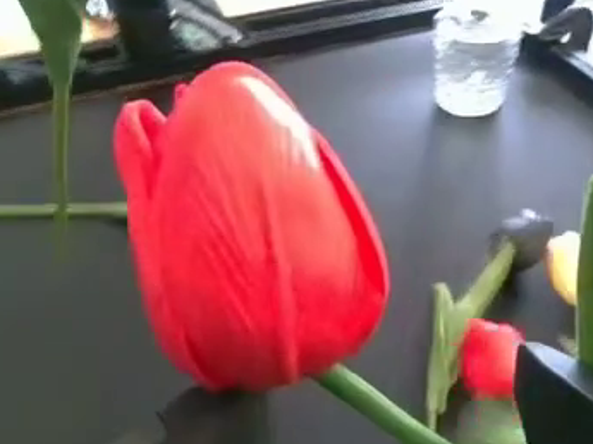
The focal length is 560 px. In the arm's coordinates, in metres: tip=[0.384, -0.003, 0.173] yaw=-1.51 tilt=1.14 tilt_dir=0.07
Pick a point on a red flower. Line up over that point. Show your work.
Red flower: at (255, 243)
Going straight down, the gripper lands: below the image
Error right in the image ~ -0.024 m
Error up in the image ~ -0.006 m (measured parallel to the ground, though from here the point appears above the landing spot)
Image right, in the arm's axes = (cos(yaw), sin(yaw)) = (cos(-1.51), sin(-1.51)) = (0.061, -0.998)
Image up, in the arm's axes = (-sin(yaw), cos(yaw)) = (0.998, 0.061)
Move = error right * image right + error up * image up = -0.024 * (0.061, -0.998) + (-0.006) * (0.998, 0.061) = (-0.007, 0.024) m
Target = tip + move = (0.384, -0.003) + (-0.007, 0.024) = (0.377, 0.021) m
Distance to move = sqrt((-0.007)**2 + 0.024**2) = 0.025 m
Lined up before the move (within 0.02 m)? 0.025 >= 0.02, so no
